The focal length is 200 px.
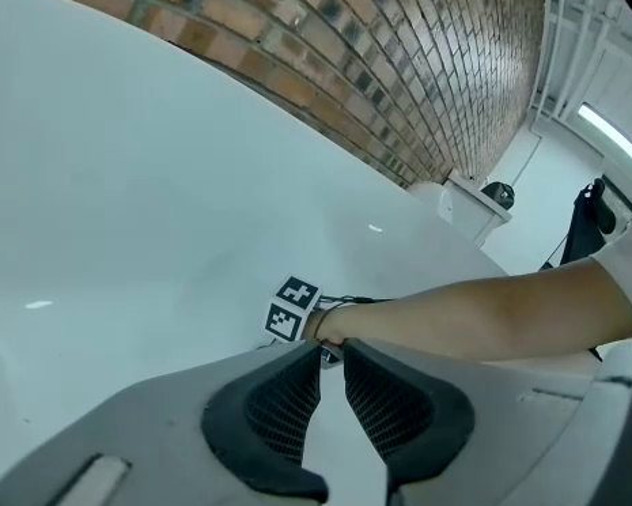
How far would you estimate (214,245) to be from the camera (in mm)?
386

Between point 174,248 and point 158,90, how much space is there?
25.8cm

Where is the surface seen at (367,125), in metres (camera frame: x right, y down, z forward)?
(0.147, -0.363, 0.510)

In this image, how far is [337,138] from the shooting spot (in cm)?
49.0

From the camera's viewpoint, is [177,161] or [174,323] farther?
[174,323]

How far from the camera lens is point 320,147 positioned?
1.311 feet

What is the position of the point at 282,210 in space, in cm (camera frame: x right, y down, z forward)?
(-7.4, -9.2, 43.4)

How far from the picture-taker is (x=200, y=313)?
379 millimetres

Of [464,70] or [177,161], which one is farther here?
[464,70]

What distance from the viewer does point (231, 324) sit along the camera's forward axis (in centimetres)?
41.4

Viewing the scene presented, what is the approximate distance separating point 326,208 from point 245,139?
23.8 centimetres

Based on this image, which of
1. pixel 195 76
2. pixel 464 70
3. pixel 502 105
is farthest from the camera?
pixel 502 105

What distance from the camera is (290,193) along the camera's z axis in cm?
42.3

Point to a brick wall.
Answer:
(336,3)

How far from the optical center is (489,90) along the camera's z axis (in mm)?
702

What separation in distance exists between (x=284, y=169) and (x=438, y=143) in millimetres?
844

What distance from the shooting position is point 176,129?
9.25 inches

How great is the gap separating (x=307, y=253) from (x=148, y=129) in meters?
0.407
